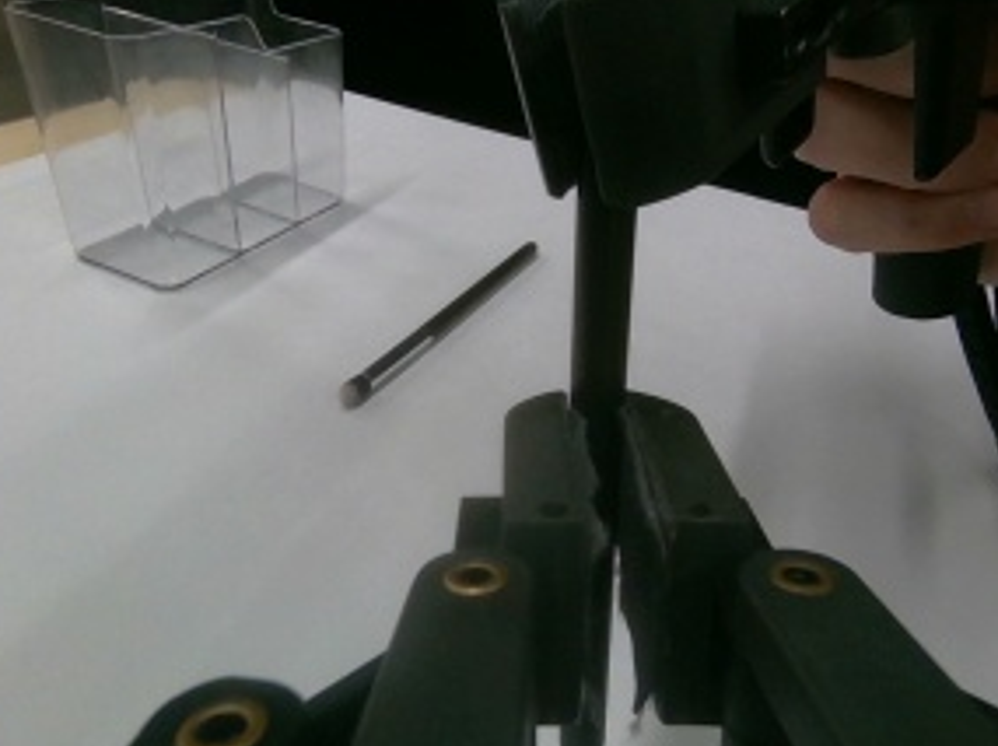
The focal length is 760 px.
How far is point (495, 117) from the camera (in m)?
0.80
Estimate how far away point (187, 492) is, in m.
0.23
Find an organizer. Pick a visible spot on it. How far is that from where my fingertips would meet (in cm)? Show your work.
Where the fingertips would meet: pixel (587, 461), depth ≈ 11.4 cm
Organizer: pixel (183, 103), depth ≈ 28.8 cm
Ahead = object depth - fingertip depth = 28.8 - 11.4 = 17.4 cm
Right of the fingertips ≈ -13.9 cm
Down from the fingertips ≈ -12.5 cm
Total distance = √(ahead² + right² + down²) = √(17.4² + (-13.9)² + (-12.5)²) = 25.5 cm
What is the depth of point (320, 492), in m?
0.24
